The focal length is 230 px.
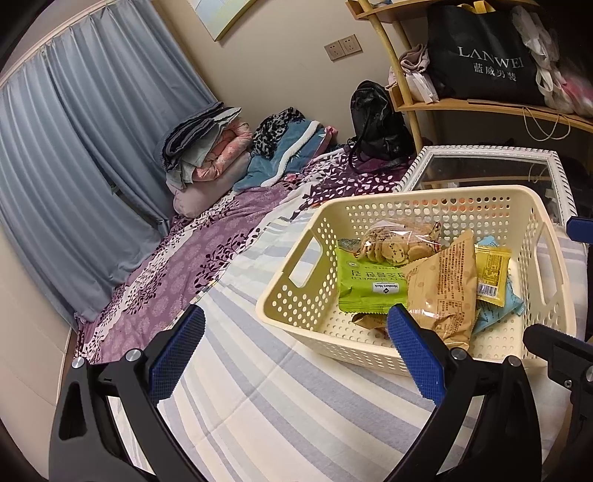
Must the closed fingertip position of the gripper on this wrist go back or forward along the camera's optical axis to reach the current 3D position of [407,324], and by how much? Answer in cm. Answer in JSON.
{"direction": "back", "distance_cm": 4.2}

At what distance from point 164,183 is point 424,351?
1.68m

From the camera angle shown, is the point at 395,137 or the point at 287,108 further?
the point at 287,108

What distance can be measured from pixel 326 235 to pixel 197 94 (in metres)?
1.68

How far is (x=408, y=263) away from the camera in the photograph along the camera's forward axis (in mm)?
214

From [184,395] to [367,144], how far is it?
937 millimetres

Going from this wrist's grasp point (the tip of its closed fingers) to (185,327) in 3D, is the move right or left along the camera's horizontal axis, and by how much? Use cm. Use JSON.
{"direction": "left", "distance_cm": 4.7}

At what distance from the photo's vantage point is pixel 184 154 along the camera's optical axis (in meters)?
1.08

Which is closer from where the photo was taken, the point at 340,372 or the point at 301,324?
the point at 340,372

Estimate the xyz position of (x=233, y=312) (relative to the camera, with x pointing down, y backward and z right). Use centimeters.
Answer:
(13.6, -42.6, -12.0)

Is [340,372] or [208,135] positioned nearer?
[340,372]

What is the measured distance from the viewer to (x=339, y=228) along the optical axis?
1.071 ft

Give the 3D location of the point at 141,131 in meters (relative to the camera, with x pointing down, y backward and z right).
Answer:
(-0.788, -1.198, -1.071)

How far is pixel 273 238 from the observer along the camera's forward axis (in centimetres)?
71.5

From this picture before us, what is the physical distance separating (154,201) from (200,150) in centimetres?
51.4

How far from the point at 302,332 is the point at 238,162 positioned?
1.27m

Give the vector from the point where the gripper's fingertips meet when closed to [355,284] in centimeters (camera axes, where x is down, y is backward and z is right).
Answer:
(0.2, -6.5, 5.5)

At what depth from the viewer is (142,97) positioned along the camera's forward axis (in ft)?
3.71

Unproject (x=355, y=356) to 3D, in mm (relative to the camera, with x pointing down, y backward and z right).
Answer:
(109, -194, 59)

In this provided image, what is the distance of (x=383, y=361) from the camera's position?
16.9 centimetres

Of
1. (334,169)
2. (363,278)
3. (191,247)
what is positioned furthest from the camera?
(191,247)

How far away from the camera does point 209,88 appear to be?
1.44 meters

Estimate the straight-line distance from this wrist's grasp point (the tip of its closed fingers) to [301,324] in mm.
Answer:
152

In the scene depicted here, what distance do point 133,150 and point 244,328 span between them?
1450mm

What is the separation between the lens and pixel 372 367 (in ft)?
0.67

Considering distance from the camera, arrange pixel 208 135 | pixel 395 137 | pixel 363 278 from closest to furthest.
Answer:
1. pixel 363 278
2. pixel 395 137
3. pixel 208 135

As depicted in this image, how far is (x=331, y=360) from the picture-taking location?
0.24 metres
